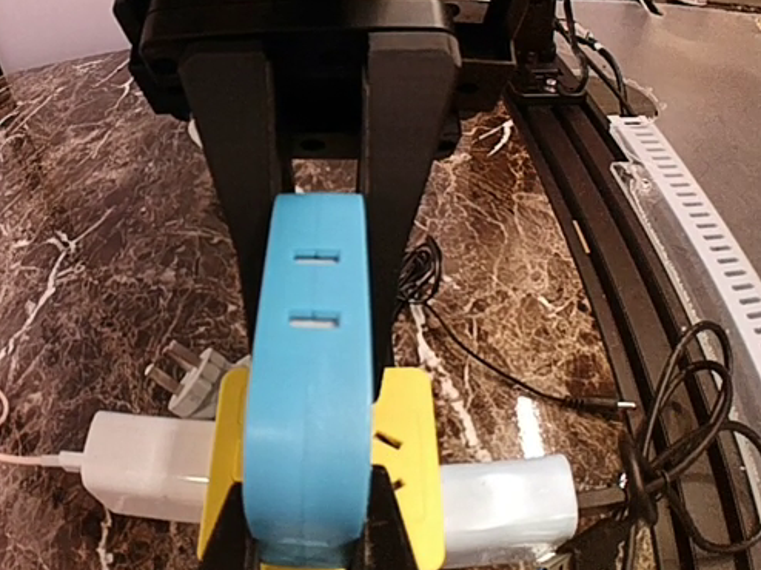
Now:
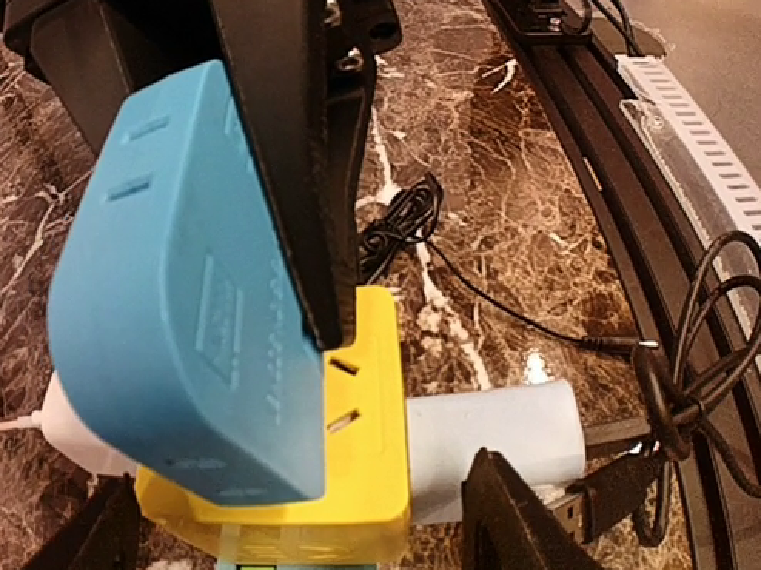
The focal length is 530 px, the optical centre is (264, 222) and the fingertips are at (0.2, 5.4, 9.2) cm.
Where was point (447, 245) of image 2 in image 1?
[441, 308]
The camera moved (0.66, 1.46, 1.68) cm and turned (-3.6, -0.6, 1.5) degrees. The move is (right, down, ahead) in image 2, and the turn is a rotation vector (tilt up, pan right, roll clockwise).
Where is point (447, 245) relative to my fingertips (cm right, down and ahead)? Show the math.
Same point in image 1: (441, 308)
Lens distortion: too large to triangulate
Depth by eye ~ 25.2 cm
Right of the camera ~ 9.1 cm
Down from the camera ~ 1.1 cm
Offset = (right, down, depth) - fingertips = (9.1, 1.1, 25.2) - (0.2, 5.4, 9.2) = (8.9, -4.3, 16.0) cm
Is that point where the fingertips would close? no
